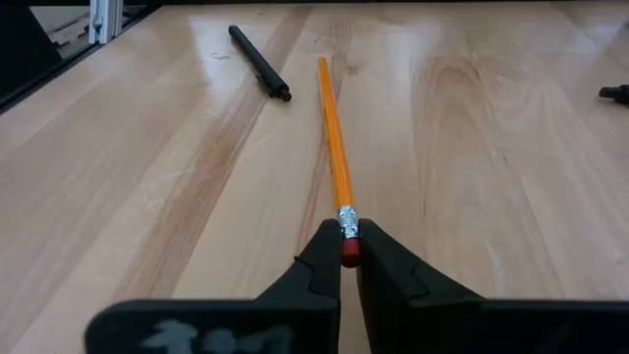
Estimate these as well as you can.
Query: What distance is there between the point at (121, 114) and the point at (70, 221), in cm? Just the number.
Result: 9.1
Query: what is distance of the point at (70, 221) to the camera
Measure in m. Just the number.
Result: 0.146
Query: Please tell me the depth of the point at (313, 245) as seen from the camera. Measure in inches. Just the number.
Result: 3.3
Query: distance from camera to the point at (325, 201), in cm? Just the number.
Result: 14.6
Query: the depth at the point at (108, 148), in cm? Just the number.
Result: 18.3
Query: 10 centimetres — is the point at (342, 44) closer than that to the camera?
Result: No.
